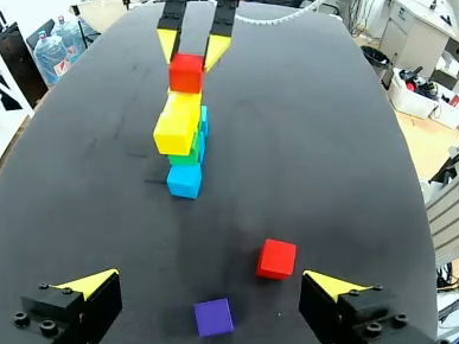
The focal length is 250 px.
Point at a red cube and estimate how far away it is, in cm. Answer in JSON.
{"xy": [278, 254], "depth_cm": 21.8}
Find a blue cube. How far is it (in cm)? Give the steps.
Position in the image: (183, 180)
Edges: (167, 182), (201, 182)
Size in pixels = 201 - 167 = 34 px
Physical size ≈ 3.5 cm
Depth = focal length · physical size / size in pixels = 250 · 3.5 / 34 = 25.7 cm
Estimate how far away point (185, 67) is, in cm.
21.6
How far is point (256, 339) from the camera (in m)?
0.203
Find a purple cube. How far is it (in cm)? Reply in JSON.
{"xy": [212, 314], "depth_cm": 19.2}
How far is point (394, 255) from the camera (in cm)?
23.3
